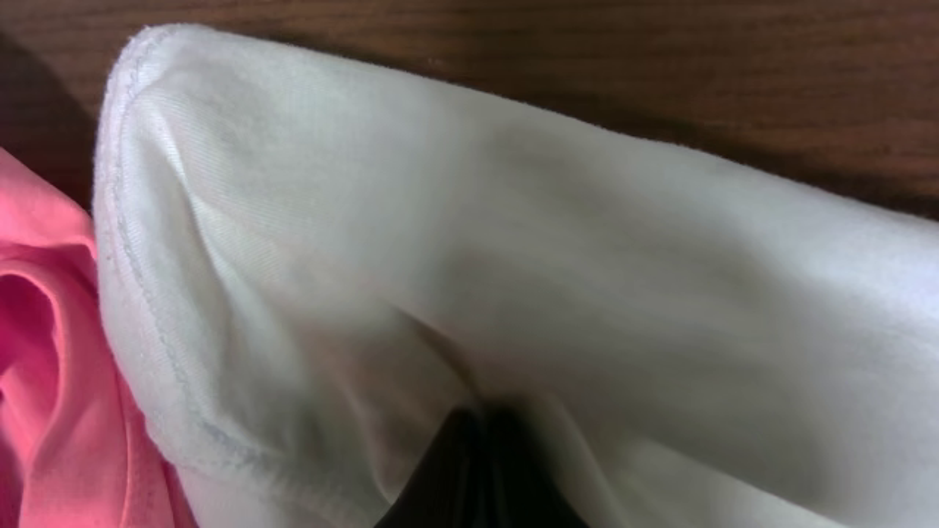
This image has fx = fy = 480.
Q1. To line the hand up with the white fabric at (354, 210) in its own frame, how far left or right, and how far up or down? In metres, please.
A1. 0.026 metres to the left; 0.036 metres up

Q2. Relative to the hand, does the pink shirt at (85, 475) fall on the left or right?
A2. left

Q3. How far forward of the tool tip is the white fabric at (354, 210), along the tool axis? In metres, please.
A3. 0.032 metres

